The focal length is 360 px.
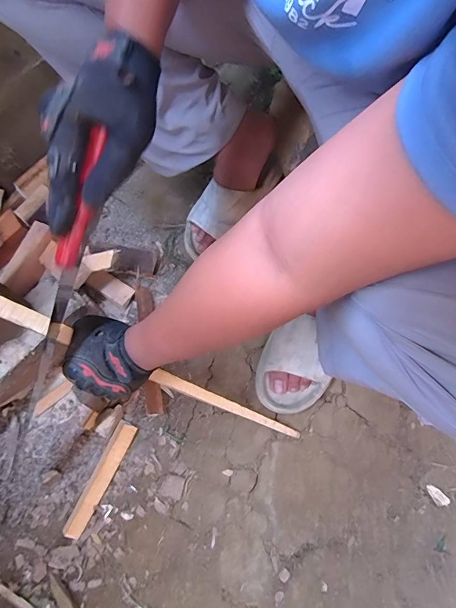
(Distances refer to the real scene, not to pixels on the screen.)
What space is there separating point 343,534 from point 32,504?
48.8cm

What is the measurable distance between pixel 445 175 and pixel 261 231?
4.90 inches

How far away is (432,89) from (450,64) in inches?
0.41

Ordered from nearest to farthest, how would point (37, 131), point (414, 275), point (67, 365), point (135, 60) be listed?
point (414, 275)
point (135, 60)
point (67, 365)
point (37, 131)

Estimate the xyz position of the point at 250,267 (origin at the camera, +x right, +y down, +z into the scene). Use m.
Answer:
(0.017, -0.028, 0.272)

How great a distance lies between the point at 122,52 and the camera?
0.309 metres

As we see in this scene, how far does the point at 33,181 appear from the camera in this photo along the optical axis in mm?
640

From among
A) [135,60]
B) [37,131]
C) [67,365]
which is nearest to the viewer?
[135,60]

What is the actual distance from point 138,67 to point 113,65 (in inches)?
0.85

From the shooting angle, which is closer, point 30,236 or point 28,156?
point 30,236

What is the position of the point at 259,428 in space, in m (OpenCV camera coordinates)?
(0.052, 0.207, 0.598)

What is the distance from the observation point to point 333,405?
1.996 ft

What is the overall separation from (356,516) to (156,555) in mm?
314

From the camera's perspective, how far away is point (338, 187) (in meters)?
0.199

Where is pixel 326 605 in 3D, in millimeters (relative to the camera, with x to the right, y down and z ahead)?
(144, 438, 523)

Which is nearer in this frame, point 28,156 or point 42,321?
point 42,321

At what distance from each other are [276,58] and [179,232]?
37.5 centimetres

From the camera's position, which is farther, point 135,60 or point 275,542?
point 275,542

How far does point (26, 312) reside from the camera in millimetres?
449

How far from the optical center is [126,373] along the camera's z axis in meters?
0.423

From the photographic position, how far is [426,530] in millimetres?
548

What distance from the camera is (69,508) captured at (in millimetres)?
566

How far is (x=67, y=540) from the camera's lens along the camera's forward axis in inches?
21.81
